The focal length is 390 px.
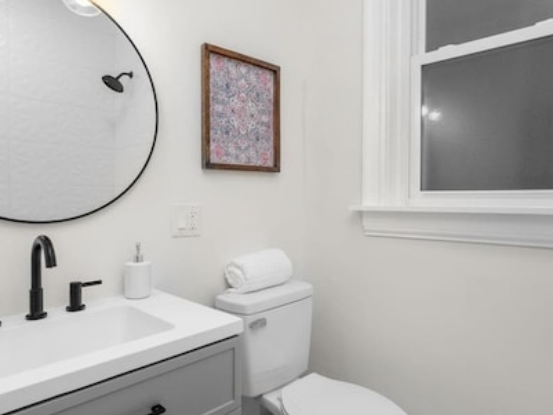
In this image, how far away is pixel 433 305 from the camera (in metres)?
1.47

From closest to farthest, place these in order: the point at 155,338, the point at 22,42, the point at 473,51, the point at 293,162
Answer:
1. the point at 155,338
2. the point at 22,42
3. the point at 473,51
4. the point at 293,162

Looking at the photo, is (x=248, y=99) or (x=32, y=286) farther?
(x=248, y=99)

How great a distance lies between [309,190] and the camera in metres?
1.88

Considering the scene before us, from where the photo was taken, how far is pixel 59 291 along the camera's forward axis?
118 centimetres

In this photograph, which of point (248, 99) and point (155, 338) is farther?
point (248, 99)

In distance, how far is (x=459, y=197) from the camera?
4.94ft

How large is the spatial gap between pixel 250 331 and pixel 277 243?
0.48 metres

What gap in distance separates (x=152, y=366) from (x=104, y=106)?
83 centimetres

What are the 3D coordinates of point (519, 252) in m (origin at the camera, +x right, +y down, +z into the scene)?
(0.79, 0.15, 1.27)

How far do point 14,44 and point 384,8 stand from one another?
51.9 inches

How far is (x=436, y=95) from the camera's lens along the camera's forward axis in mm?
1576

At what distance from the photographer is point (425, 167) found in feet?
5.31

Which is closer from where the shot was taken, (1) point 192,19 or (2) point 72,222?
(2) point 72,222

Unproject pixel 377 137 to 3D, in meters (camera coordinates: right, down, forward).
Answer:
(0.42, -0.29, 1.61)

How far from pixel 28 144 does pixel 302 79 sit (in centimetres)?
122

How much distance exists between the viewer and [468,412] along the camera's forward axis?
1.40 meters

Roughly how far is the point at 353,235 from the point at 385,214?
7.5 inches

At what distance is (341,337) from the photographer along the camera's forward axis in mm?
1771

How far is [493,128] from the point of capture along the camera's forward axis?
1.43 metres

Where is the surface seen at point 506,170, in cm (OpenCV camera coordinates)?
(83, -13, 140)

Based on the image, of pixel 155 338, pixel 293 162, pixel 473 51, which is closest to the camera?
pixel 155 338

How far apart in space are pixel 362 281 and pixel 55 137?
1.26m
